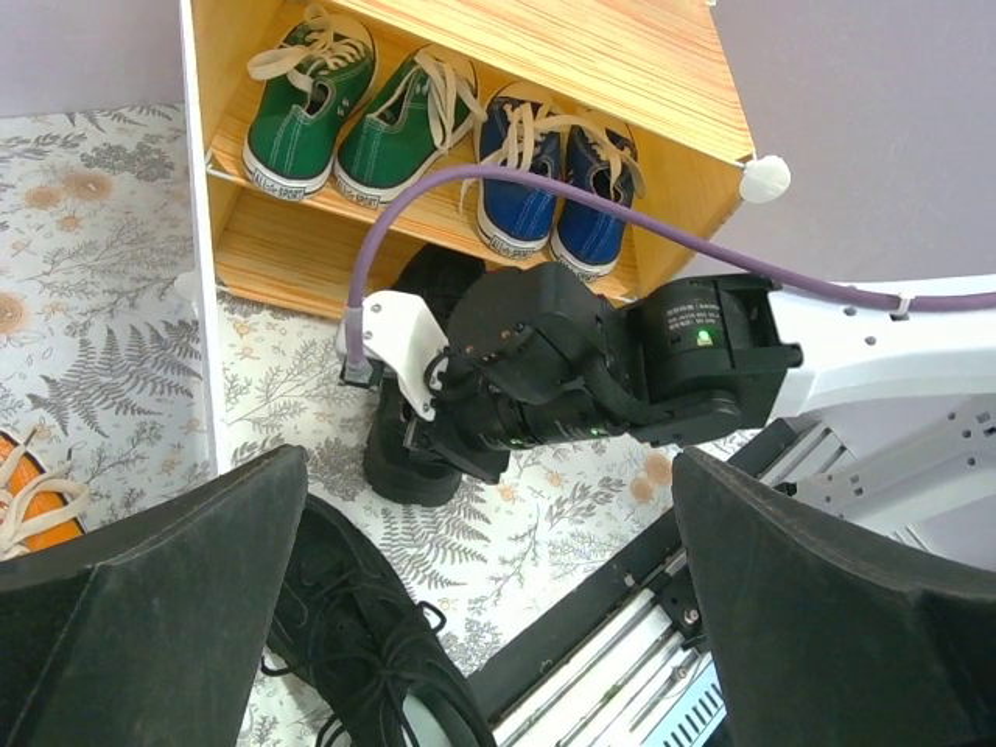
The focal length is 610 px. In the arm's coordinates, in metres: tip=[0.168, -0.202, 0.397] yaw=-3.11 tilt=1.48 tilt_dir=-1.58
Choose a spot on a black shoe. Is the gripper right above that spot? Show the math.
Black shoe: pixel (350, 634)
Going straight down, the gripper lands at: (312, 666)
Offset right in the picture ~ 0.021 m
Offset up in the picture ~ 0.019 m
Picture right, in the arm's axes = (cos(yaw), sin(yaw)) = (cos(-3.11), sin(-3.11)) = (-1.000, -0.032)
Picture up, in the arm's axes = (-sin(yaw), cos(yaw)) = (0.032, -1.000)
Move = offset right * picture right + offset up * picture up = 0.021 * (-1.000, -0.032) + 0.019 * (0.032, -1.000) = (-0.020, -0.020) m
New position = tip + move = (0.168, -0.202) + (-0.020, -0.020) = (0.148, -0.222) m
Length of the move = sqrt((-0.020)**2 + (-0.020)**2) = 0.028 m
Lined up (within 0.02 m)? 0.028 >= 0.02, so no
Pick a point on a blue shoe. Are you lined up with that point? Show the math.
Blue shoe: pixel (585, 241)
Going straight down, the gripper lands at: (312, 666)
Offset right in the picture ~ 0.162 m
Offset up in the picture ~ 0.332 m
Picture right, in the arm's axes = (cos(yaw), sin(yaw)) = (cos(-3.11), sin(-3.11)) = (-1.000, -0.032)
Picture up, in the arm's axes = (-sin(yaw), cos(yaw)) = (0.032, -1.000)
Move = offset right * picture right + offset up * picture up = 0.162 * (-1.000, -0.032) + 0.332 * (0.032, -1.000) = (-0.151, -0.337) m
New position = tip + move = (0.168, -0.202) + (-0.151, -0.337) = (0.017, -0.539) m
Length of the move = sqrt((-0.151)**2 + (-0.337)**2) = 0.369 m
Lined up (within 0.02 m)? 0.369 >= 0.02, so no
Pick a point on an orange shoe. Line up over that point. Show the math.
Orange shoe: pixel (42, 505)
Going straight down, the gripper lands at: (312, 666)
Offset right in the picture ~ -0.192 m
Offset up in the picture ~ 0.093 m
Picture right, in the arm's axes = (cos(yaw), sin(yaw)) = (cos(-3.11), sin(-3.11)) = (-1.000, -0.032)
Picture up, in the arm's axes = (-sin(yaw), cos(yaw)) = (0.032, -1.000)
Move = offset right * picture right + offset up * picture up = -0.192 * (-1.000, -0.032) + 0.093 * (0.032, -1.000) = (0.195, -0.087) m
New position = tip + move = (0.168, -0.202) + (0.195, -0.087) = (0.363, -0.289) m
Length of the move = sqrt(0.195**2 + (-0.087)**2) = 0.214 m
Lined up to begin with (within 0.02 m)? 0.214 >= 0.02, so no
